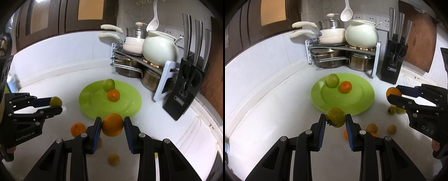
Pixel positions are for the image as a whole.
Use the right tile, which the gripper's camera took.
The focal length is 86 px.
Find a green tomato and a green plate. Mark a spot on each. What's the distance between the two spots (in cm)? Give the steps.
Green tomato: pixel (336, 117), depth ~ 10.8 cm
Green plate: pixel (365, 100), depth ~ 26.3 cm
Difference across the image ~ 9.8 cm
Depth difference = 26.3 - 10.8 = 15.5 cm
Distance = sqrt(difference across the image**2 + depth difference**2) = sqrt(9.8**2 + 15.5**2) = 18.3 cm
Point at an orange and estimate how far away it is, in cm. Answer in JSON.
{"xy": [392, 91], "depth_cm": 13.9}
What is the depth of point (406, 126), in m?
0.19
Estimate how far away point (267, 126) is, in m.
0.21
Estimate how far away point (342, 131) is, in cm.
20.5
